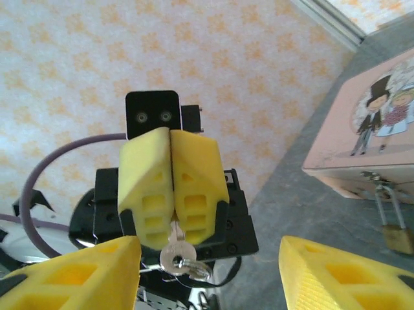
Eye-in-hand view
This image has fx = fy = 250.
[request] aim check on the small silver key located at (173, 253), tolerance 0.015 metres
A. No B. Yes
[reply] A.
[request] In this image, how far are the gripper's fingertips from the pink picture tin located at (362, 138)?
A. 0.28 metres B. 0.53 metres C. 0.15 metres D. 0.08 metres
[reply] A.
[request] Tell me whether the jaws would still fall short of the brass padlock located at (396, 237) once pushed 0.062 metres along their axis.
A. Yes B. No
[reply] A.
[request] How far away does the small silver key located at (173, 253) sit from the point where this was shot?
A. 1.05 metres B. 0.12 metres C. 0.51 metres D. 0.25 metres
[reply] B.
[request] In which direction and by how much should the end effector translate sideways to align with the brass padlock located at (396, 237)?
A. left by 0.20 metres B. right by 0.20 metres
[reply] B.
